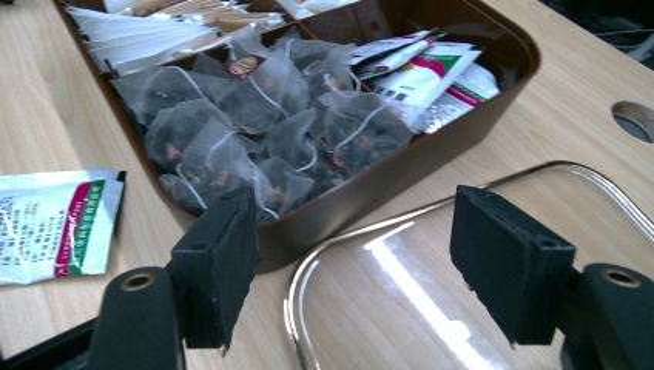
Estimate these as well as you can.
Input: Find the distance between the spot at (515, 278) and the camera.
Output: ~7.1 cm
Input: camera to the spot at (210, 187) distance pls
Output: ~15.4 cm
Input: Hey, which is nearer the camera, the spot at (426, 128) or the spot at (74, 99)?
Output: the spot at (426, 128)
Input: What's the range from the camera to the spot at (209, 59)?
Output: ~20.2 cm
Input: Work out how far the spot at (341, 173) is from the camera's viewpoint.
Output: ~18.2 cm
